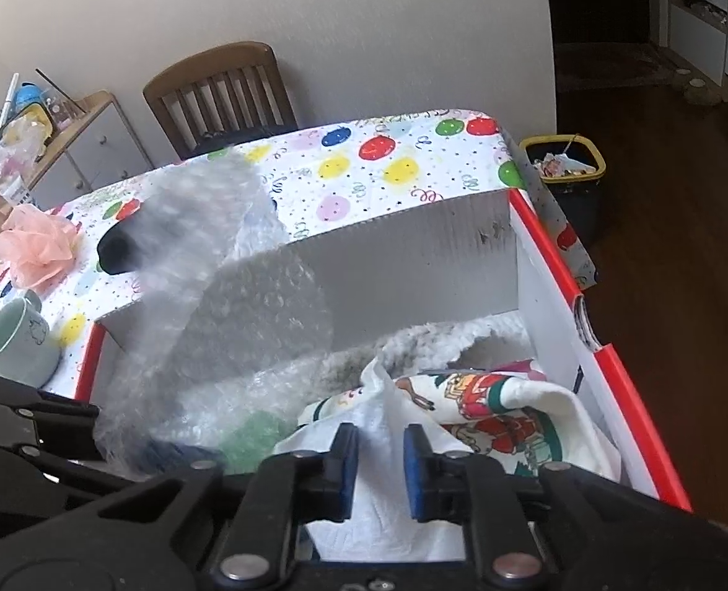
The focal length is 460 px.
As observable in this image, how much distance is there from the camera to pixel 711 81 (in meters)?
1.666

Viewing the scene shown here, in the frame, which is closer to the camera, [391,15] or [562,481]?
[562,481]

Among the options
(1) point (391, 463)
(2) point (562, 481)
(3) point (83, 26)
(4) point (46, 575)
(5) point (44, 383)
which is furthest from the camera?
(3) point (83, 26)

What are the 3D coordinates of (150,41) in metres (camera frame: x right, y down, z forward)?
(-0.600, -0.716, 1.051)

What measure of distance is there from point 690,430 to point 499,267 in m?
0.908

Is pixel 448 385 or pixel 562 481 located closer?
pixel 562 481

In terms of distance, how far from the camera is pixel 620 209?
1.328 meters

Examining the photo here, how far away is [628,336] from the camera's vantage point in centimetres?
103.1

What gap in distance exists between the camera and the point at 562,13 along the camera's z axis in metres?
2.095

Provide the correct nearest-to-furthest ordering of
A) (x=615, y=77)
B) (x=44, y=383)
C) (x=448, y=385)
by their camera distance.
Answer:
(x=448, y=385) → (x=44, y=383) → (x=615, y=77)

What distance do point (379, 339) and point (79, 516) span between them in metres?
0.252

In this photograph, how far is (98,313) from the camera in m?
0.449

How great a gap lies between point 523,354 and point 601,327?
953 millimetres

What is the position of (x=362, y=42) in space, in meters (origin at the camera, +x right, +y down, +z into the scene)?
(-0.009, -0.658, 1.072)

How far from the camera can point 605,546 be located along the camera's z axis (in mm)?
57

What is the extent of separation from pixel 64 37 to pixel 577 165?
1.540 m

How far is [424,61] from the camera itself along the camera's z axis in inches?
43.39

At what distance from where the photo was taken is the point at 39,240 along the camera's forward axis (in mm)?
486

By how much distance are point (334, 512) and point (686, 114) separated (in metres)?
2.314

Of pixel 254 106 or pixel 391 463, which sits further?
pixel 254 106

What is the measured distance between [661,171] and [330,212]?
5.024ft

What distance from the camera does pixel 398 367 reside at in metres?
0.253

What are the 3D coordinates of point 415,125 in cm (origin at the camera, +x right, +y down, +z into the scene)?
(5.9, -20.2, 52.0)
